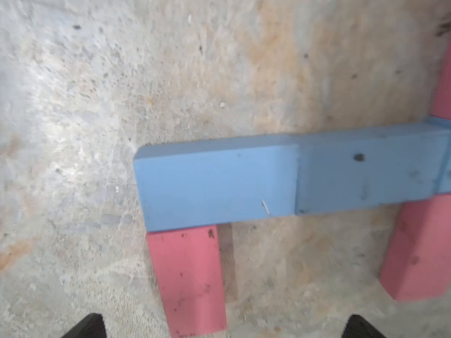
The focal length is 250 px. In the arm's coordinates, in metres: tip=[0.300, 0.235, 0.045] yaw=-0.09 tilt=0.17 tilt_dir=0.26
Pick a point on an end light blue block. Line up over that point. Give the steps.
End light blue block: at (210, 182)
Going straight down, the gripper lands at: (215, 282)
Gap right in the image ≈ -0.002 m
Gap up in the image ≈ 0.048 m
Image right, in the arm's axes = (cos(yaw), sin(yaw)) = (cos(-0.09), sin(-0.09)) = (0.996, -0.090)
Image up, in the arm's axes = (-sin(yaw), cos(yaw)) = (0.090, 0.996)
Move = gap right × image right + gap up × image up = -0.002 × (0.996, -0.090) + 0.048 × (0.090, 0.996) = (0.002, 0.048) m
Target = tip + move = (0.300, 0.235) + (0.002, 0.048) = (0.302, 0.283) m
Length of the move = √(0.002² + 0.048²) = 0.048 m
Already lined up (within 0.02 m)? 0.048 ≥ 0.02, so no
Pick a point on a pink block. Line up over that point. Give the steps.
Pink block: at (185, 249)
Going straight down, the gripper lands at: (215, 282)
Gap right in the image ≈ -0.013 m
Gap up in the image ≈ 0.019 m
Image right, in the arm's axes = (cos(yaw), sin(yaw)) = (cos(-0.09), sin(-0.09)) = (0.996, -0.090)
Image up, in the arm's axes = (-sin(yaw), cos(yaw)) = (0.090, 0.996)
Move = gap right × image right + gap up × image up = -0.013 × (0.996, -0.090) + 0.019 × (0.090, 0.996) = (-0.011, 0.020) m
Target = tip + move = (0.300, 0.235) + (-0.011, 0.020) = (0.289, 0.255) m
Length of the move = √((-0.011)² + 0.020²) = 0.023 m
Already lined up (within 0.02 m)? 0.023 ≥ 0.02, so no
